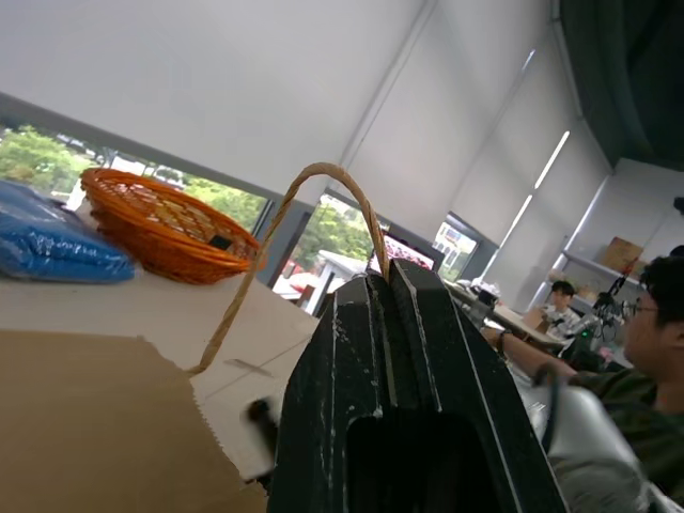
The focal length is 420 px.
Operator: Work out how far the surface at [152, 284] is from the camera's viewpoint. (in meters)
Robot: 0.528 m.
Operator: Which sits closer to the camera, the surface at [138, 262] or the surface at [58, 61], in this frame?
Robot: The surface at [138, 262].
Operator: please estimate depth for the surface at [206, 172]
(in meters)
Robot: 1.038 m.
Operator: So how far away from us is the surface at [588, 462] in this picture, in meters?
Robot: 0.226 m.
Operator: Depth comparison between the surface at [594, 496] and the surface at [221, 173]: which is farther?
Robot: The surface at [221, 173].
